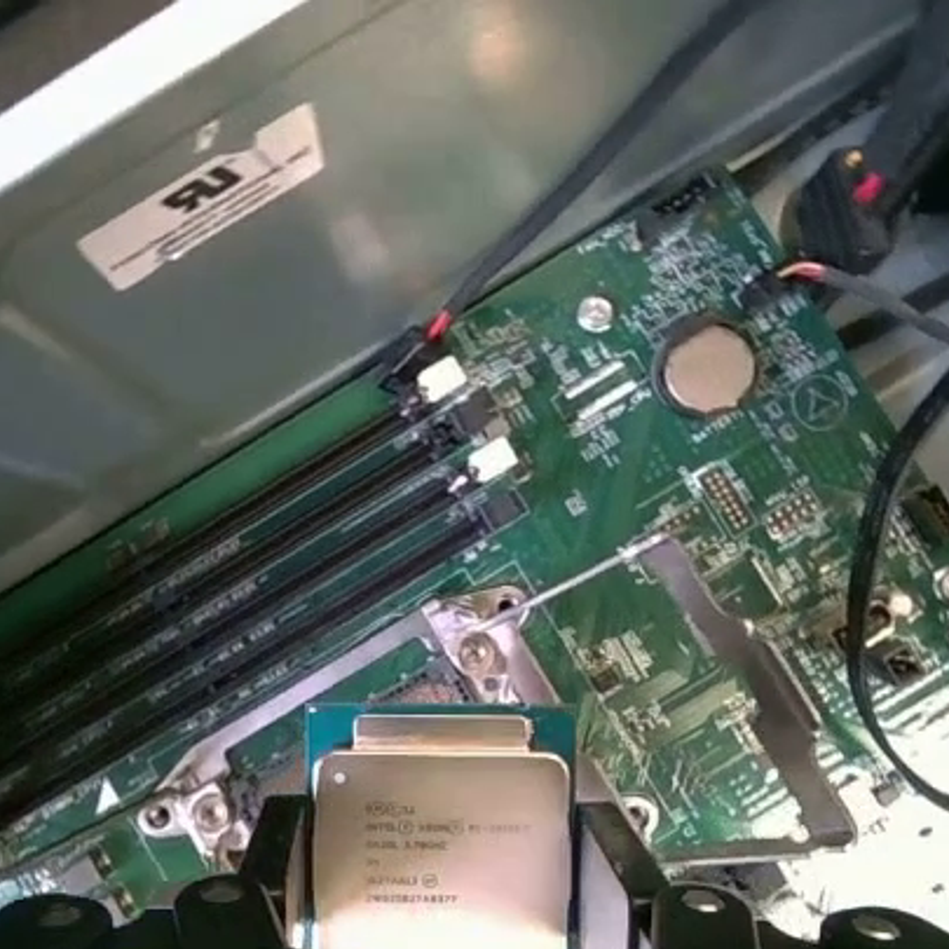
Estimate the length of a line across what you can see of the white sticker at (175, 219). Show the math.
Physical size ≈ 3.0 cm
Endpoints: (96, 268), (316, 134)
Apparent size = √((316 - 96)² + (268 - 134)²) = 258 px
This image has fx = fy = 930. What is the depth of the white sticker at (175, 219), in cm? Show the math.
Distance from the camera = focal length · physical size / apparent size = 930 · 3.0 / 258 = 10.8 cm
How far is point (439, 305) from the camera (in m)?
0.204
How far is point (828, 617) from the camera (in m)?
0.208
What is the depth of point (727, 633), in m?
0.151
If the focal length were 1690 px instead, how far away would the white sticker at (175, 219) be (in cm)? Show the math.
Distance from the camera = focal length · physical size / apparent size = 1690 · 3.0 / 258 = 19.7 cm
